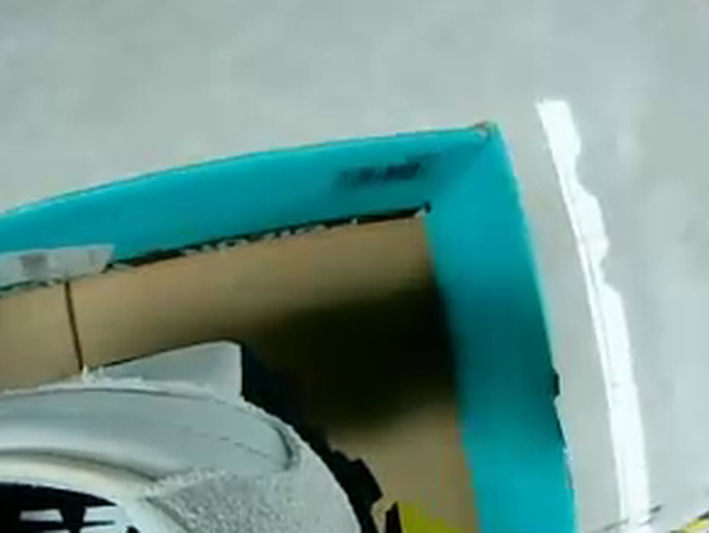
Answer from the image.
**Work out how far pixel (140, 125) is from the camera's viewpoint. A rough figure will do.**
113 centimetres

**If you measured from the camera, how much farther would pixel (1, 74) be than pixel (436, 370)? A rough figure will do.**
80 centimetres

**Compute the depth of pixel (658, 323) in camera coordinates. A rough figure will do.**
116 centimetres

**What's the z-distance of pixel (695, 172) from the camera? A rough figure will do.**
123 centimetres

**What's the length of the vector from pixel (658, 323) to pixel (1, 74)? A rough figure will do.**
189 centimetres

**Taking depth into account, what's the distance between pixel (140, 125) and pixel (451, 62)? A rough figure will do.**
77 centimetres

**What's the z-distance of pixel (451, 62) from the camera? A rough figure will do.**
121 centimetres

